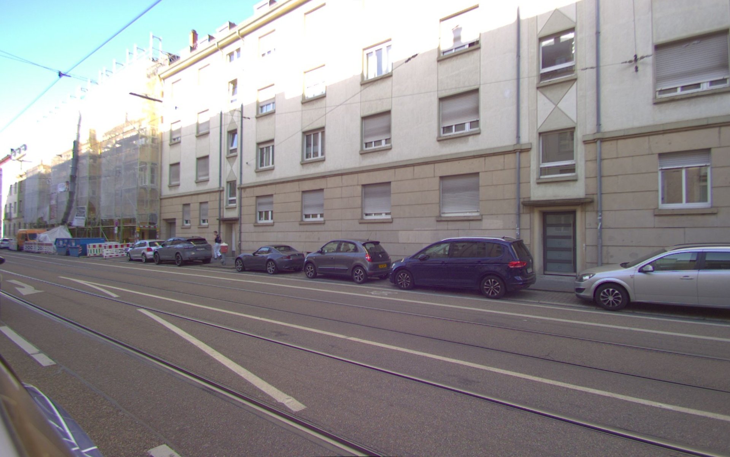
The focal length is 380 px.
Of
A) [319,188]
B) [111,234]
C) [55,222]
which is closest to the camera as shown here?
[319,188]

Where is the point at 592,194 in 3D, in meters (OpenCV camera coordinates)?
(7.56, -1.03, 12.27)

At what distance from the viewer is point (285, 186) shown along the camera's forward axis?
21.6 m

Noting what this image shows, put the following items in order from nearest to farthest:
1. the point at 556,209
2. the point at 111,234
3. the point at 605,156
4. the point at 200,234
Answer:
the point at 605,156 → the point at 556,209 → the point at 200,234 → the point at 111,234

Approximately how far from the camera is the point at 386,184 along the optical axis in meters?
17.5

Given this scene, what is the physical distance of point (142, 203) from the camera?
3323cm

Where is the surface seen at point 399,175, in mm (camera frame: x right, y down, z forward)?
(1795, -2241, 16887)

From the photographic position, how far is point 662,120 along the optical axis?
11259mm

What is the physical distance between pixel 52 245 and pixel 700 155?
45.4 m

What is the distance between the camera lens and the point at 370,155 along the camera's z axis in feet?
58.8

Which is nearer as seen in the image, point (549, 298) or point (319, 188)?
point (549, 298)

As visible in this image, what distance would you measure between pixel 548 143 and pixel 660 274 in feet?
29.1

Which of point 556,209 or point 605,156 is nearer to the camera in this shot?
point 605,156

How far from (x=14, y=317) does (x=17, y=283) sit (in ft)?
24.4

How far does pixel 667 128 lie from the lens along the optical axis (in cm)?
1112

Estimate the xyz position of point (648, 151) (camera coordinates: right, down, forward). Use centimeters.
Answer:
(870, -222, 1142)

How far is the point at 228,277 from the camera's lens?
15449mm

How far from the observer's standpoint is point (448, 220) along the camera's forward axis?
15.3 meters

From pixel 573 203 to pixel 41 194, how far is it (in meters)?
59.3

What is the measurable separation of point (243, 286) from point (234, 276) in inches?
194

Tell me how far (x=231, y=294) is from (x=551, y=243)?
426 inches

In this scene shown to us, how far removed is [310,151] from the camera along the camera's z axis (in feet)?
68.0

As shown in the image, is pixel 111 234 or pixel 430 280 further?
pixel 111 234
